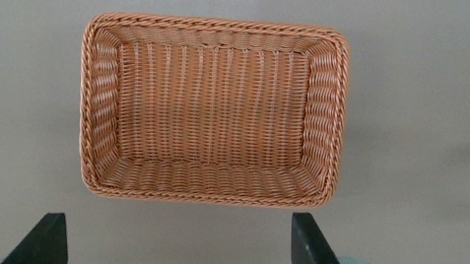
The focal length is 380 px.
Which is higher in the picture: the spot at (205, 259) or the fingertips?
the fingertips
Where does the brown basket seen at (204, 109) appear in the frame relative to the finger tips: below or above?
above
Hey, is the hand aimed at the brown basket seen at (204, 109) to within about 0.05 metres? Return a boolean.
true
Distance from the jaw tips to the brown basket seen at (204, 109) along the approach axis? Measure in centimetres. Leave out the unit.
38.9
